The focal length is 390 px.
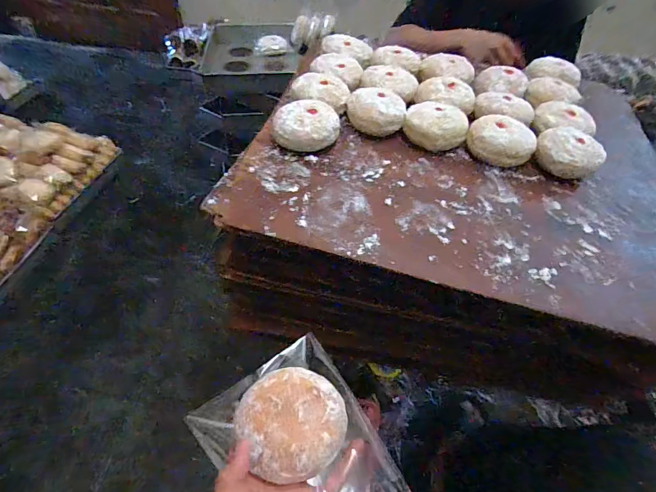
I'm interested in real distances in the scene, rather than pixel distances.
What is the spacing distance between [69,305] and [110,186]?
1.402 ft

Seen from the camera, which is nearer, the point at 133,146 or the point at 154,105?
the point at 133,146

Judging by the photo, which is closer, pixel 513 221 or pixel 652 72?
pixel 513 221

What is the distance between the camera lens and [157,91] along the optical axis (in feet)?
6.092

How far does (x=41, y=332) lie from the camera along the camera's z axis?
1.058m

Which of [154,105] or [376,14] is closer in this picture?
[154,105]

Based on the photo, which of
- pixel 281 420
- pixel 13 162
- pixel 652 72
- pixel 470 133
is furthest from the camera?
pixel 652 72

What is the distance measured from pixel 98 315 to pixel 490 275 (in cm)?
117.6

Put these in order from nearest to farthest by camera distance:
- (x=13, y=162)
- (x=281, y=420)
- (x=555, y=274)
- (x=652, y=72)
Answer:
1. (x=281, y=420)
2. (x=555, y=274)
3. (x=13, y=162)
4. (x=652, y=72)

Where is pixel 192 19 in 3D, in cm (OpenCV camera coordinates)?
(-71.5, -120.0, 205.6)

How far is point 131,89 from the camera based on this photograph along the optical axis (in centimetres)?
187.0

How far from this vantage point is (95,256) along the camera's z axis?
1.282 m

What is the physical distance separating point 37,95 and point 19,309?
117.4 cm

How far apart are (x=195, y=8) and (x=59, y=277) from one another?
158.4cm

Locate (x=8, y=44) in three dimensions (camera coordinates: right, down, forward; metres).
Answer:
(-1.573, -0.995, 1.913)

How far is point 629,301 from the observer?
16.10 inches

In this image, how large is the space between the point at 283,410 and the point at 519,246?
0.314 meters

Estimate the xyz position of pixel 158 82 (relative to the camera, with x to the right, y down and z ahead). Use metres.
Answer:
(-0.828, -0.798, 1.893)

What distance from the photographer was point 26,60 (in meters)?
1.896

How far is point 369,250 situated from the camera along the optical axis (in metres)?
0.420

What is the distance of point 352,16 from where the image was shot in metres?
2.012

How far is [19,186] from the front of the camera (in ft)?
3.817

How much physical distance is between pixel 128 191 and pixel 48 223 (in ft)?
0.945
